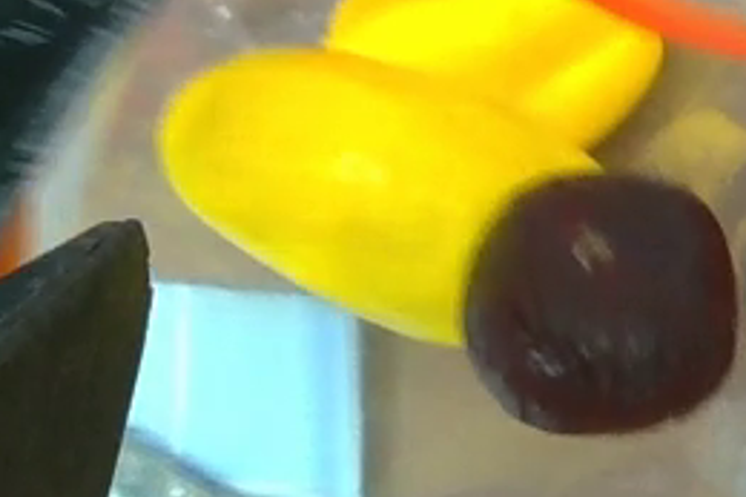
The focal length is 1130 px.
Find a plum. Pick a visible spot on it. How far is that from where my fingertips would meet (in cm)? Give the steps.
Where the fingertips would meet: at (445, 243), depth ≈ 14.9 cm
Plum: at (601, 291), depth ≈ 20.3 cm
Ahead = object depth - fingertip depth = 20.3 - 14.9 = 5.4 cm
Right of the fingertips ≈ 2.7 cm
Down from the fingertips ≈ 1.5 cm
Straight-line distance = sqrt(ahead^2 + right^2 + down^2) = sqrt(5.4^2 + 2.7^2 + 1.5^2) = 6.2 cm
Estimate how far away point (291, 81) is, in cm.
25.2
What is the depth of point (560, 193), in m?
0.22
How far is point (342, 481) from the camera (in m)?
0.39
